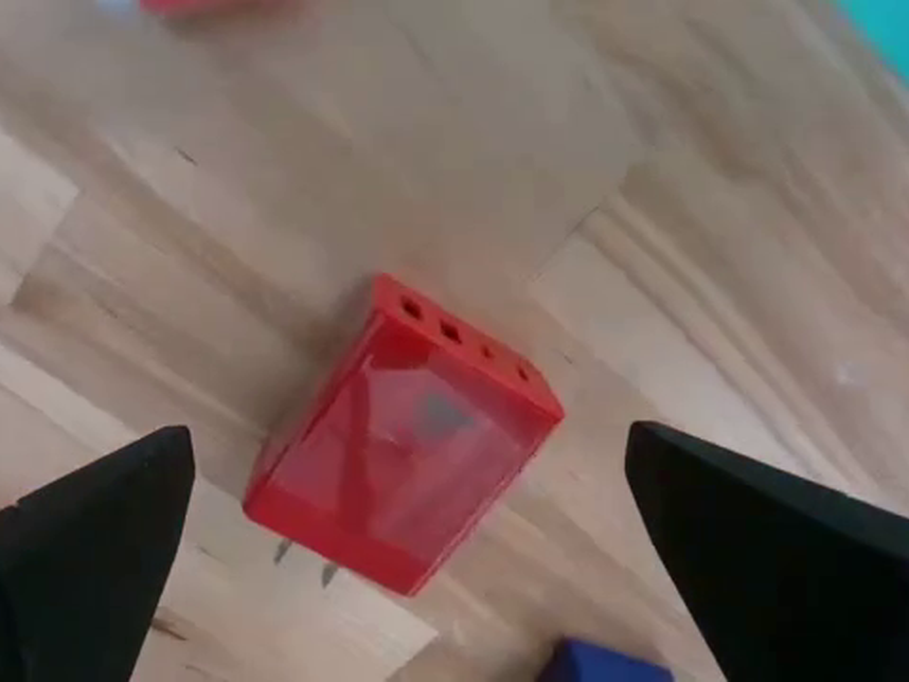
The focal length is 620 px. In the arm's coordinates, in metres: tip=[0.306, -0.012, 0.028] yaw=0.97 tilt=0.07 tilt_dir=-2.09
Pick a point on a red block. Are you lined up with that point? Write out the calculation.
Red block: at (402, 461)
Where the gripper would land: (422, 399)
Gap right in the picture ≈ -0.004 m
Gap up in the picture ≈ -0.015 m
Picture right, in the arm's axes = (cos(yaw), sin(yaw)) = (cos(0.97), sin(0.97)) = (0.565, 0.825)
Picture up, in the arm's axes = (-sin(yaw), cos(yaw)) = (-0.825, 0.565)
Move = gap right · picture right + gap up · picture up = -0.004 · (0.565, 0.825) + (-0.015) · (-0.825, 0.565) = (0.010, -0.012) m
Target = tip + move = (0.306, -0.012) + (0.010, -0.012) = (0.316, -0.024) m
Distance to move = √(0.010² + (-0.012)²) = 0.016 m
Lined up (within 0.02 m)? 0.016 < 0.02, so yes
